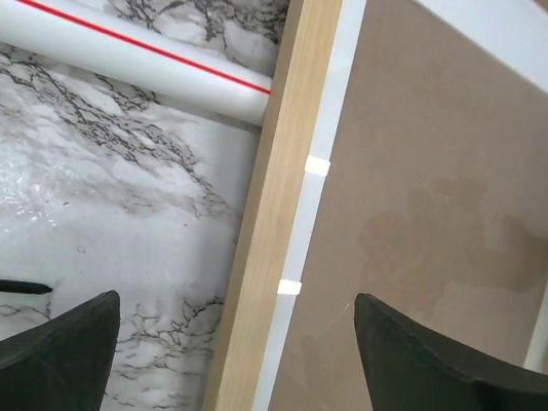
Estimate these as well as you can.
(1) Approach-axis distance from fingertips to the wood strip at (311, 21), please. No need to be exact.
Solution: 13 cm
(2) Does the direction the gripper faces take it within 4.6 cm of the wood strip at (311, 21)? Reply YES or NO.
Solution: NO
